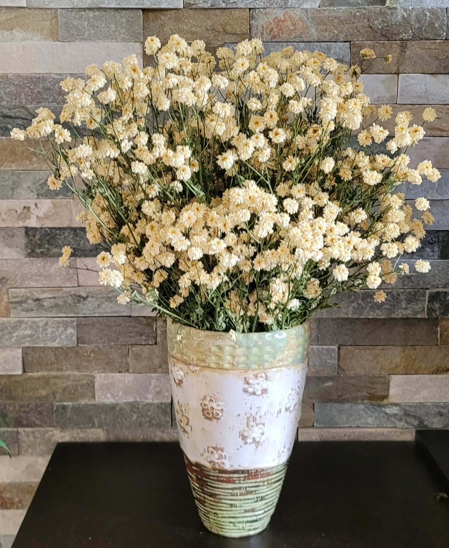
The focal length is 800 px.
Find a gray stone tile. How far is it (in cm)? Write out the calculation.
Location: (349, 23)
Endpoints: (252, 25), (446, 23)
Size in pixels = sqrt((446 - 252)^2 + (25 - 23)^2) = 194 px
Real size: about 31.5 cm
Depth = focal length * real size / size in pixels = 800 * 31.5 / 194 = 129.9 cm
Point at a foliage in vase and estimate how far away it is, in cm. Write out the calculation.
Location: (238, 180)
Endpoints: (11, 133), (431, 219)
Size in pixels = sqrt((431 - 11)^2 + (219 - 133)^2) = 429 px
Real size: about 57.1 cm
Depth = focal length * real size / size in pixels = 800 * 57.1 / 429 = 106.5 cm
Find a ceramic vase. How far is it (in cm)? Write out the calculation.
Location: (237, 419)
Endpoints: (235, 535), (237, 334)
Size in pixels = sqrt((237 - 235)^2 + (535 - 334)^2) = 201 px
Real size: about 28.0 cm
Depth = focal length * real size / size in pixels = 800 * 28.0 / 201 = 111.4 cm
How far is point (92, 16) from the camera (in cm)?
130.9
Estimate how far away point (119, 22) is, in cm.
131.1
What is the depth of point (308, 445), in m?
1.417
